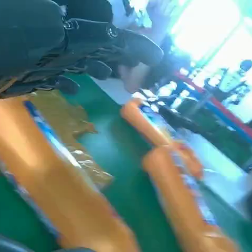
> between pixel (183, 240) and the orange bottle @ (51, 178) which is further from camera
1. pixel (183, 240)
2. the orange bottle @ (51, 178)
1. pixel (183, 240)
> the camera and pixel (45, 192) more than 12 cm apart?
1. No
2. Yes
2. Yes
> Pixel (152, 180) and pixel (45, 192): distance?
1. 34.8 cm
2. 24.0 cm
2. 24.0 cm
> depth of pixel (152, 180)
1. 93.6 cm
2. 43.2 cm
2. 43.2 cm
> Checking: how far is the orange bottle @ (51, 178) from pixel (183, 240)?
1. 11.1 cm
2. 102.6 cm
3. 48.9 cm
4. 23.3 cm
4. 23.3 cm
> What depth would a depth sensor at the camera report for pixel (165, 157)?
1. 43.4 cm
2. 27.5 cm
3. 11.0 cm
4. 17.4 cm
1. 43.4 cm
